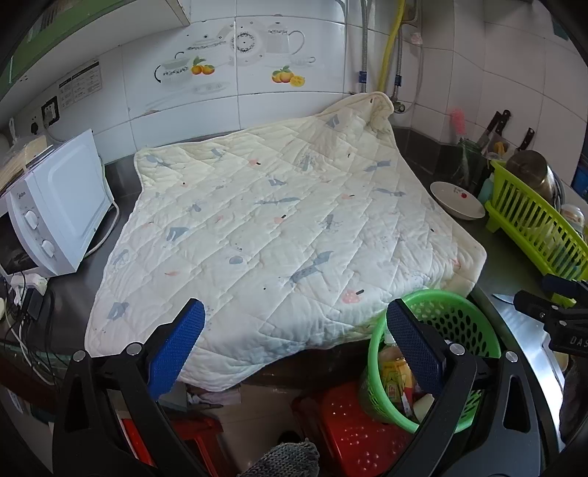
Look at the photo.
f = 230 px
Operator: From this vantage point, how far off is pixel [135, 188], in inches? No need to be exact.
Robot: Around 23 in.
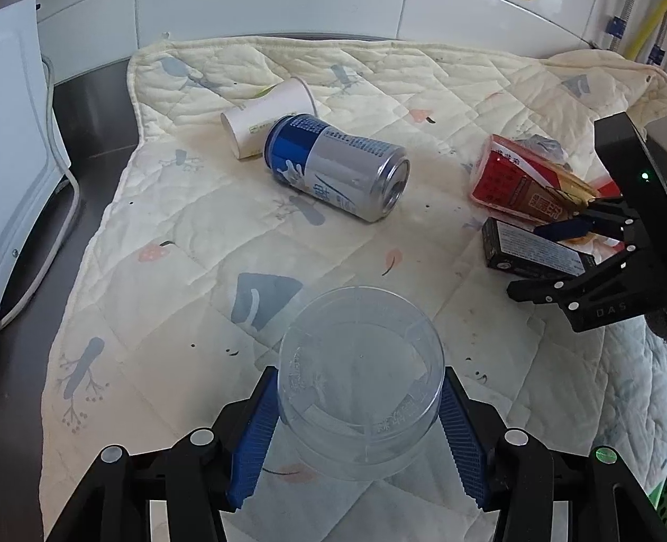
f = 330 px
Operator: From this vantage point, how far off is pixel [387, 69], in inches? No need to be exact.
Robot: Around 13 in.
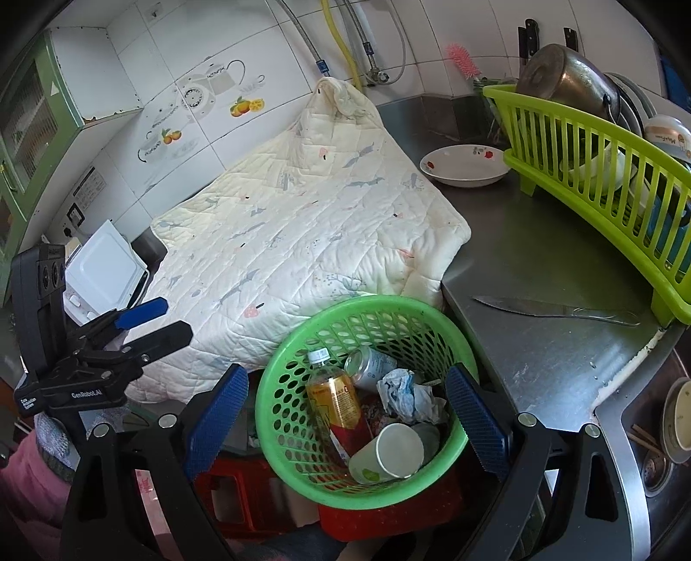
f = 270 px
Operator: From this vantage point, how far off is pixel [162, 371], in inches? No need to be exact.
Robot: Around 16 in.
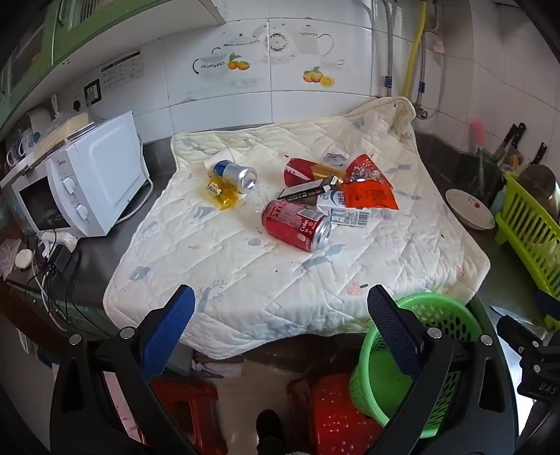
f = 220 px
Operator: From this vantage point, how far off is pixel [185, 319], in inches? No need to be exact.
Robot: Around 4 in.
